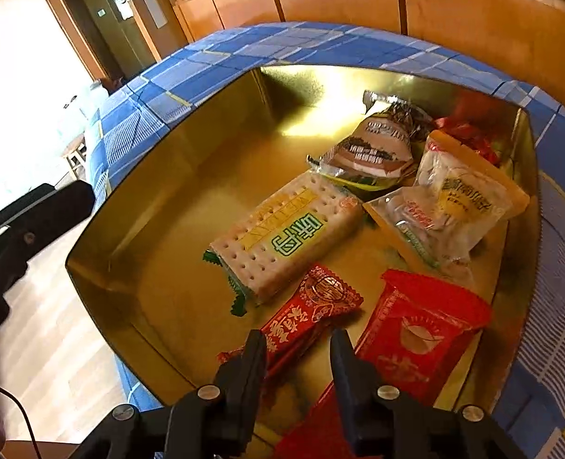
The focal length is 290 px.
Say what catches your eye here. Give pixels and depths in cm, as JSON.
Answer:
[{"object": "small red candy packet", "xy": [304, 318], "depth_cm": 14.2}]

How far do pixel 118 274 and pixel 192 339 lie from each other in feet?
0.350

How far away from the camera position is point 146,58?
3177mm

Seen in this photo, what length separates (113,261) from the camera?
0.229m

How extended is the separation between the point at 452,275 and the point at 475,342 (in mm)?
40

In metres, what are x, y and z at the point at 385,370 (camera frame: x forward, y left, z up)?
(0.110, -0.045, -0.062)

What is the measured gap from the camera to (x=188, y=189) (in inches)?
10.47

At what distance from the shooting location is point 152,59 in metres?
3.230

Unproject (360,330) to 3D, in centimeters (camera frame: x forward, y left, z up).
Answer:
(14.7, -4.3, -5.5)

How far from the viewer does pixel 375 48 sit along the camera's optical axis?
372mm

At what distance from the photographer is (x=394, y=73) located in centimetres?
20.9

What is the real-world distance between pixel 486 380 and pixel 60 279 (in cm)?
170.5

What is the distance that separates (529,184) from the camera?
122mm

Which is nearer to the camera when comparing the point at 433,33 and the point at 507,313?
the point at 507,313

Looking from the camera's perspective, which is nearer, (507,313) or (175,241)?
(507,313)

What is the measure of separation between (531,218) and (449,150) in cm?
6.8

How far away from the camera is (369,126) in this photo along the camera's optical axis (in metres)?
0.189

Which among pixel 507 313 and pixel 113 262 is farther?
pixel 113 262
